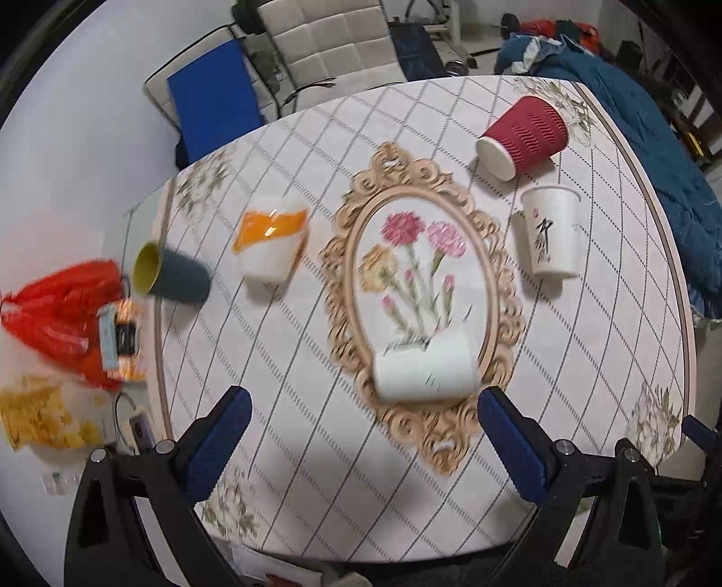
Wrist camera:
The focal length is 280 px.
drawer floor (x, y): not in this picture
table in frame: Y
